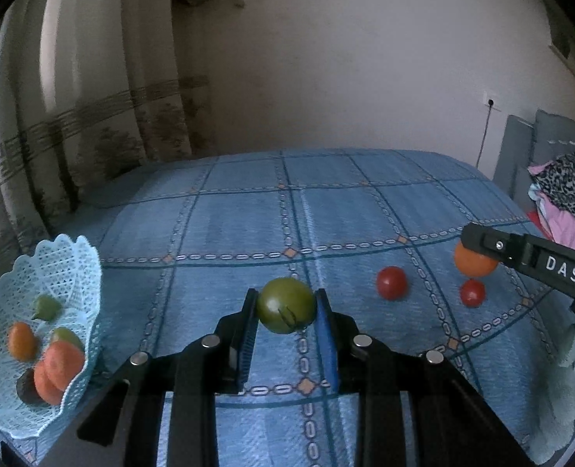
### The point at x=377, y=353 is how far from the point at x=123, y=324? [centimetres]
Roughly 20.4 cm

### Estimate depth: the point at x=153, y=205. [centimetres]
Roughly 30.5 cm

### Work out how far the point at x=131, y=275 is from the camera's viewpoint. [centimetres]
Roughly 20.8 cm

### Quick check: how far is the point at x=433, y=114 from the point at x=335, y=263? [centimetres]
Roughly 120.8 cm

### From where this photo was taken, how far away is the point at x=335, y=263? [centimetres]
Roughly 22.6 cm

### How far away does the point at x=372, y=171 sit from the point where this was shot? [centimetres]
Roughly 38.1 cm

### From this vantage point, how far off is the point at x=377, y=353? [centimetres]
Roughly 6.8 cm

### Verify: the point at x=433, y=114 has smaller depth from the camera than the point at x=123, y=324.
No

